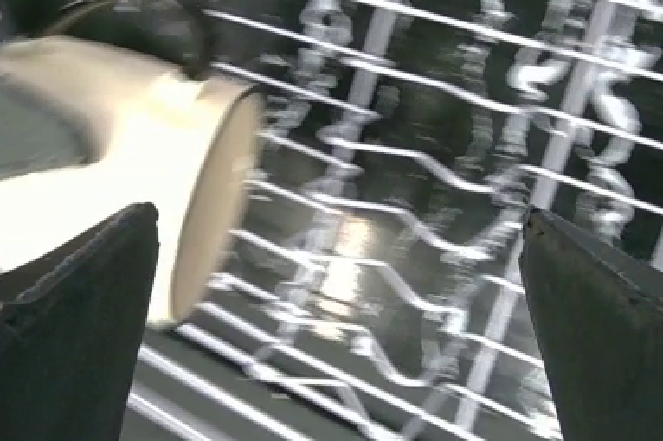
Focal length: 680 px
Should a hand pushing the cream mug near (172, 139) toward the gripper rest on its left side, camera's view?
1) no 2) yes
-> 2
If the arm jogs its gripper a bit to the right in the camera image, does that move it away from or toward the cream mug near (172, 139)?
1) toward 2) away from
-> 2
